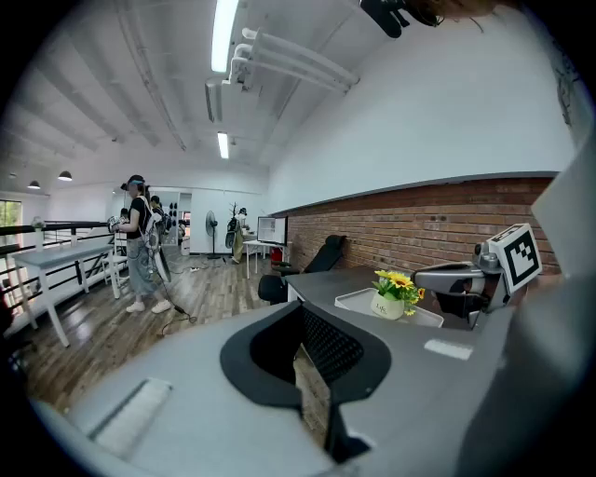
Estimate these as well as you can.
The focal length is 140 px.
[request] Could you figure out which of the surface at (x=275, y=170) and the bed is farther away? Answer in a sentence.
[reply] I can't find the bed in this picture.
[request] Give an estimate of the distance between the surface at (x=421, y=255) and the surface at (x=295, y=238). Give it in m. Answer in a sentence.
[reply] They're about 2.08 metres apart.
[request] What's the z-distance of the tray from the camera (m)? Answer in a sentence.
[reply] The camera is 0.58 metres from the tray.
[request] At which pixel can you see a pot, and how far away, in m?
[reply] (x=388, y=305), 0.41 metres
